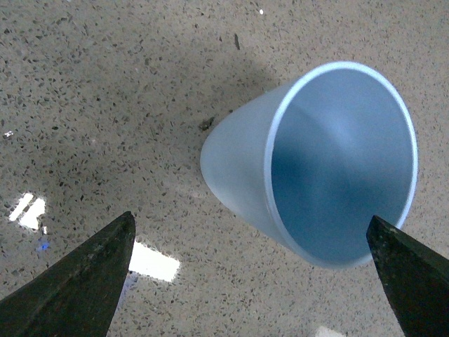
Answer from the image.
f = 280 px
Along the direction of approach, how far does the cup lie ahead of the tips?
=> Looks like 7.1 cm.
how much to nudge the hand left or right for the cup
=> 4.6 cm right, roughly.
